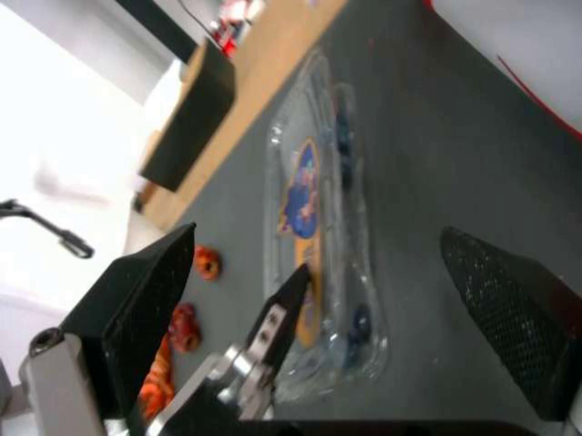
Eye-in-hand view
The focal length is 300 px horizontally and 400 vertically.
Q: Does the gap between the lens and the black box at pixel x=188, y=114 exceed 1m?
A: No
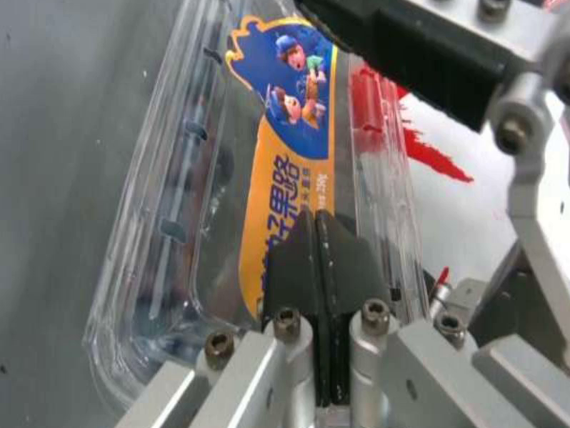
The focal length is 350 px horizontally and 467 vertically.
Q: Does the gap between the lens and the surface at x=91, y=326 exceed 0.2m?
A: No
